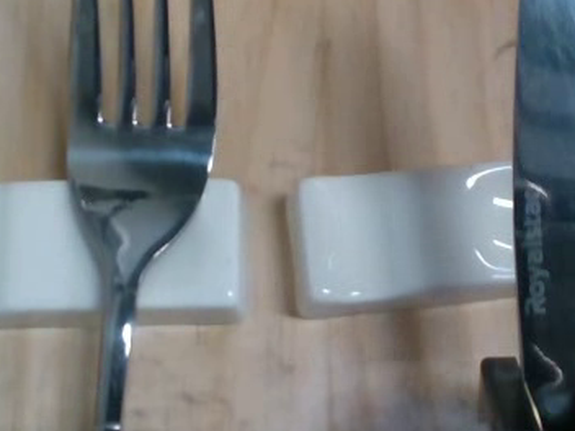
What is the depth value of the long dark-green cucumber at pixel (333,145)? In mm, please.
There isn't a long dark-green cucumber in this view.
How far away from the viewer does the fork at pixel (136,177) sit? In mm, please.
The fork at pixel (136,177) lies at roughly 226 millimetres from the camera.
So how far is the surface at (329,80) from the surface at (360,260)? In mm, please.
The 3D distance between the surface at (329,80) and the surface at (360,260) comes to 55 millimetres.
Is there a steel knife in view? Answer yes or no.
Yes
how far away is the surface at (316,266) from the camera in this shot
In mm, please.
The distance between the lens and the surface at (316,266) is 230 millimetres.
